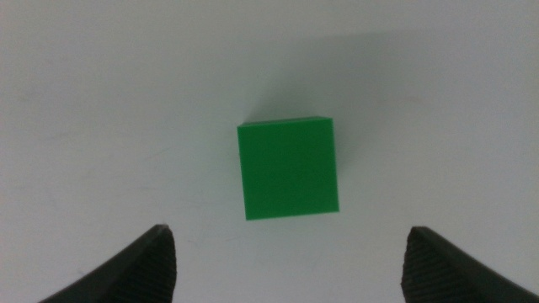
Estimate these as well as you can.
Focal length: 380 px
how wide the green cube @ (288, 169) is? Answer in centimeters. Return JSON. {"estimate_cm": 4.9}
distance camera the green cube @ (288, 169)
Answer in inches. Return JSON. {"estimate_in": 7.7}
